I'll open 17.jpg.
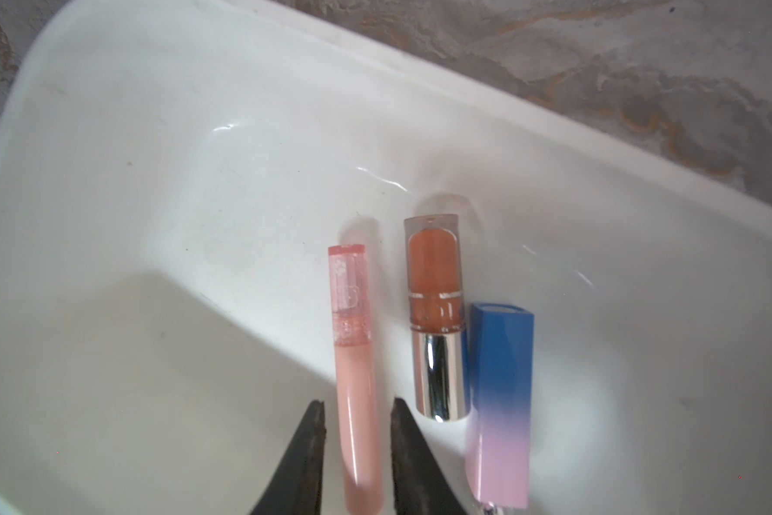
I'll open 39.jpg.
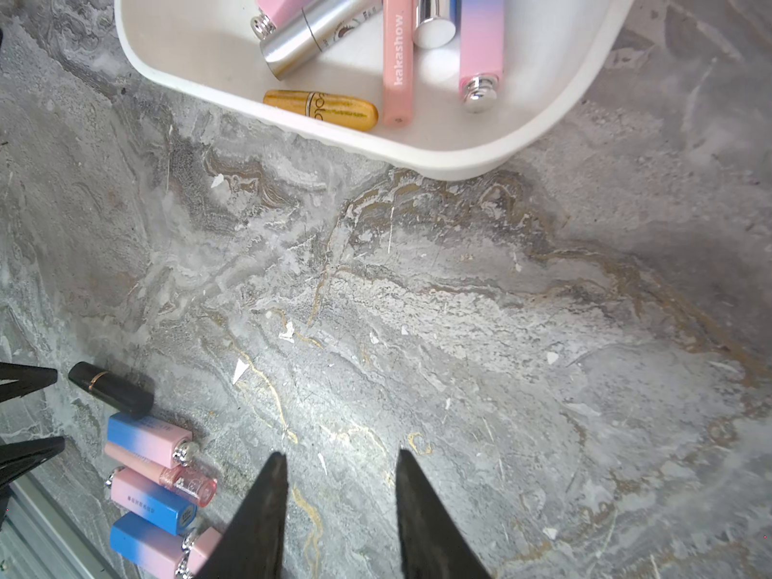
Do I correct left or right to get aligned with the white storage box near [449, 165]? Right for the white storage box near [449, 165].
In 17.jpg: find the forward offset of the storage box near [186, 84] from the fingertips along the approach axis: 0.063m.
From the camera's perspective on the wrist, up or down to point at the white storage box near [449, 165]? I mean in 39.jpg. It's up.
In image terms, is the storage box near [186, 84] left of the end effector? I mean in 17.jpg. Yes.
